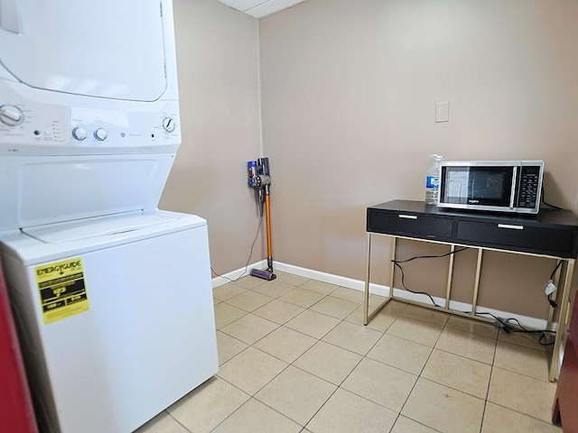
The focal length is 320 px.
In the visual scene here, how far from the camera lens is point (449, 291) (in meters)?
2.26

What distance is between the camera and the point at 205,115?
2596mm

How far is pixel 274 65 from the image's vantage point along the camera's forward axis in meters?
2.89

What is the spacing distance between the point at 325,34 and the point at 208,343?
7.96 feet

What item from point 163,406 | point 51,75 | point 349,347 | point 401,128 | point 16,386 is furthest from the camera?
point 401,128

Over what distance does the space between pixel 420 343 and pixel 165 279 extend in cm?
155

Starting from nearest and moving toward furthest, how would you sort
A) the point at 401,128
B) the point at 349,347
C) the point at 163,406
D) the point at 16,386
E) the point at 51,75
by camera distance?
1. the point at 16,386
2. the point at 51,75
3. the point at 163,406
4. the point at 349,347
5. the point at 401,128

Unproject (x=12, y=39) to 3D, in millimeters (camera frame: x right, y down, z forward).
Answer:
(-894, -573, 1019)

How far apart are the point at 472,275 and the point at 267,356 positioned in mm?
1501

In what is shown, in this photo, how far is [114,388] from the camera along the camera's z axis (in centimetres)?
123

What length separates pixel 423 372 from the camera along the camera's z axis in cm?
169

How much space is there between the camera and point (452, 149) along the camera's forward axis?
84.0 inches

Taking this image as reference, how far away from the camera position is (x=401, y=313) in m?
2.32

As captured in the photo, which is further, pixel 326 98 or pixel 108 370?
pixel 326 98

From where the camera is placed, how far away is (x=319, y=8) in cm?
255

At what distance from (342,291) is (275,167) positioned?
133cm

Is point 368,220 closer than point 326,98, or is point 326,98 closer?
point 368,220

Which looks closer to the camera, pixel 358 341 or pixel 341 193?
pixel 358 341

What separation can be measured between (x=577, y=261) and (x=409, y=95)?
1426mm

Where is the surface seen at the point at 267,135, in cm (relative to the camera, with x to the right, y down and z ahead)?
(-21, -79, 308)

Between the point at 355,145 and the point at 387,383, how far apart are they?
1.71 m

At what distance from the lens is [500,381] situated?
160 cm

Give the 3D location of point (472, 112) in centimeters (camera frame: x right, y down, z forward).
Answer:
(118, -67, 203)
